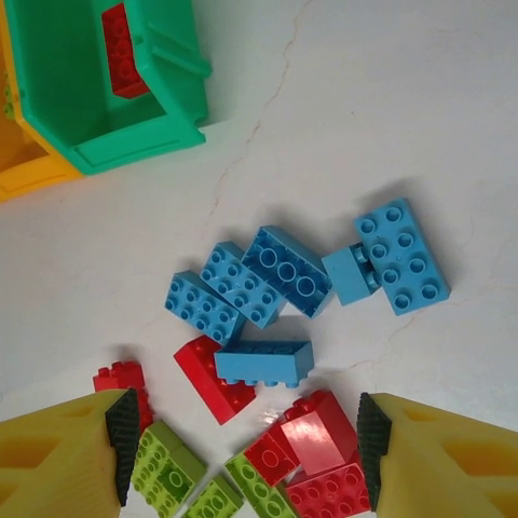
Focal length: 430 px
1. in my own camera frame should I move up or down so I'm pointing straight at the lime-green lego at pixel 219,501
Down
2. Tell me how far the end effector's fingertips are from the light-blue brick at pixel 250,362. I need it in cm.
20.2 centimetres
3. Along the direction of approach, how far does the lime-green lego at pixel 219,501 lie ahead of the tips? I need it in cm.
15.1 centimetres
4. Please say if the lime-green lego at pixel 219,501 is on the left or right of the tool.
Left
